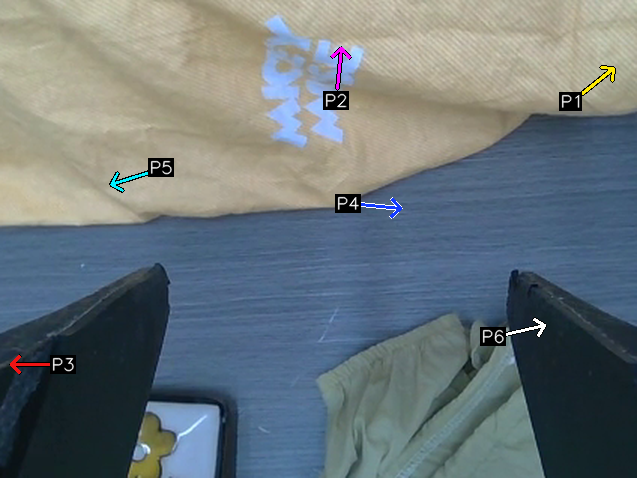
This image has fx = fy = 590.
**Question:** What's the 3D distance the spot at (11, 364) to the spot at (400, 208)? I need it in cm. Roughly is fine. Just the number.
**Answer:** 36

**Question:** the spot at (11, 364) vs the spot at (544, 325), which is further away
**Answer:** spot at (544, 325)

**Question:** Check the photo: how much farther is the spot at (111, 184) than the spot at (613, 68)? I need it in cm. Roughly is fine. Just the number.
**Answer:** 10

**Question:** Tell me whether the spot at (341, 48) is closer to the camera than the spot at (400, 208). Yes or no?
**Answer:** yes

